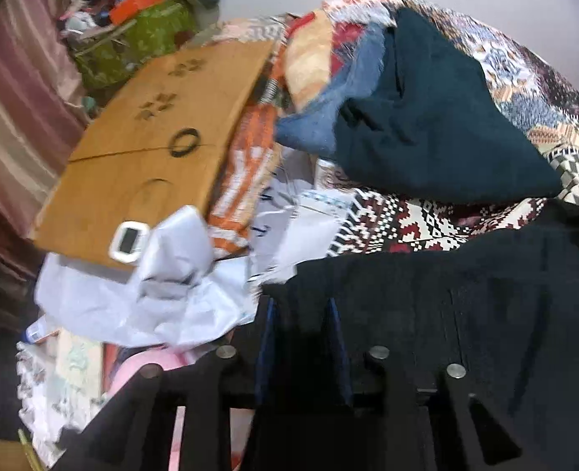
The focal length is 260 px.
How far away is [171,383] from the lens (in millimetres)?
63

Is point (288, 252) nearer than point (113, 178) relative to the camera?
Yes

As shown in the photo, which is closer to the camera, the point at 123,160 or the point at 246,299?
the point at 246,299

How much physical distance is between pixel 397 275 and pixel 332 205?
96 mm

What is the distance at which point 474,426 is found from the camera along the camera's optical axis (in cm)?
3.7

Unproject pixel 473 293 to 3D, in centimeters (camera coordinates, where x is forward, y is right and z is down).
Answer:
(10.8, 9.8, 3.1)

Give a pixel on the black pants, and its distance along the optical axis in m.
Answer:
[488,305], 0.102 m

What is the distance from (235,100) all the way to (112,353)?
1.317ft

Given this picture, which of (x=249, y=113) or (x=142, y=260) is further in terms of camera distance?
(x=249, y=113)

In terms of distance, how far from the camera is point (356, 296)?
0.12 metres

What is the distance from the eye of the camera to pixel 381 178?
191mm

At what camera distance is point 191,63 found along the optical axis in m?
0.41

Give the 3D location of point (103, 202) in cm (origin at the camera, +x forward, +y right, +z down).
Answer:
(26.3, -23.9, -4.3)

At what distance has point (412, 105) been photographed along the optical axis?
0.663ft

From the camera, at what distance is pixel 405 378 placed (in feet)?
0.20

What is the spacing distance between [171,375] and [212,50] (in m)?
0.59

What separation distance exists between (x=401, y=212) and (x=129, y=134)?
0.39m

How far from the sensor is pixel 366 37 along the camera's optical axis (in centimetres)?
26.5
